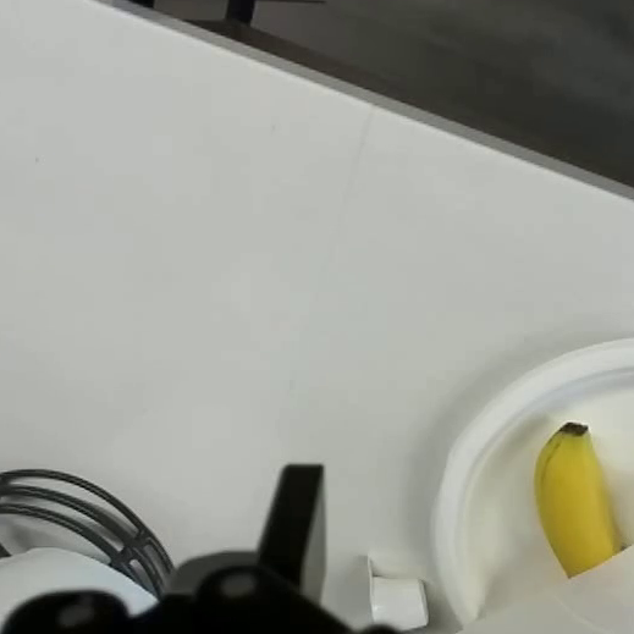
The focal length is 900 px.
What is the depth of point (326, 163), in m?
0.431
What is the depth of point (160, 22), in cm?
42.3
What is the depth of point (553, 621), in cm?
46.5
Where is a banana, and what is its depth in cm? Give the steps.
Location: (568, 475)
Edge pixels: (537, 509), (606, 488)
Span in the image = √((606 - 537)² + (509 - 488)²) = 72 px
True span ≈ 3.6 cm
Depth = focal length · true span / span in the image = 900 · 3.6 / 72 = 45.0 cm
